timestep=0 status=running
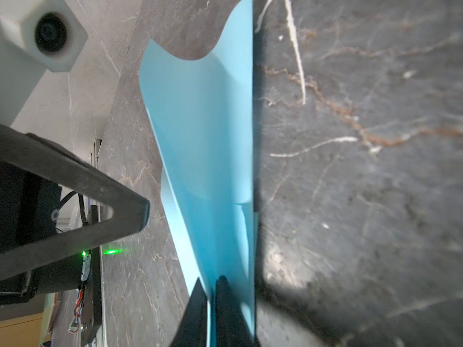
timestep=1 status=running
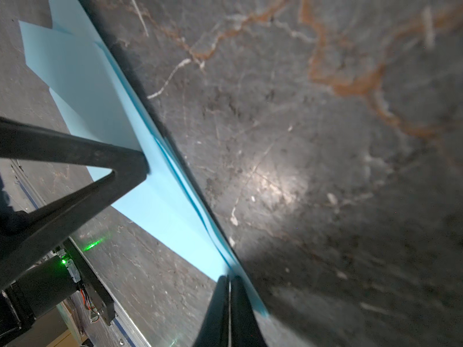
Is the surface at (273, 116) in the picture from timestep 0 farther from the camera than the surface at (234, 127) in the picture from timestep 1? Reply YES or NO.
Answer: YES
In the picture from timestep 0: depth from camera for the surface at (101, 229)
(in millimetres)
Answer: 86 millimetres
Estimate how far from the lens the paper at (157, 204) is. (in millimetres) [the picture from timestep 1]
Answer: 115 millimetres
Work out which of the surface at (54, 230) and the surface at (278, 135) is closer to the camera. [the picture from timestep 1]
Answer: the surface at (278, 135)
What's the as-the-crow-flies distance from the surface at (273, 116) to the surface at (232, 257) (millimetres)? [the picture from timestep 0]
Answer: 65 millimetres
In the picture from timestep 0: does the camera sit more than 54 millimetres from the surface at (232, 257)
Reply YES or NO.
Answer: YES
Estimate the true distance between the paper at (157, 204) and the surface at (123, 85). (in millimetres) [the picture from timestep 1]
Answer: 62 millimetres
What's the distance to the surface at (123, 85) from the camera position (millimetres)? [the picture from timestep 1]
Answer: 97 millimetres
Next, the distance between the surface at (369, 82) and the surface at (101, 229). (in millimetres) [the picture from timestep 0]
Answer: 120 millimetres
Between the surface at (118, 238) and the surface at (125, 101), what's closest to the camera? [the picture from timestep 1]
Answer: the surface at (125, 101)
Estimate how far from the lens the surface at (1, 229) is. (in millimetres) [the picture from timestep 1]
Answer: 79 millimetres
